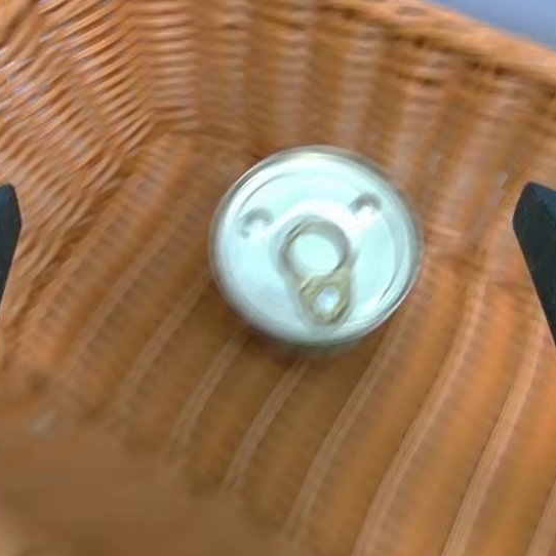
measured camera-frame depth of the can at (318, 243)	22.7cm
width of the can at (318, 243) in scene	6.9cm
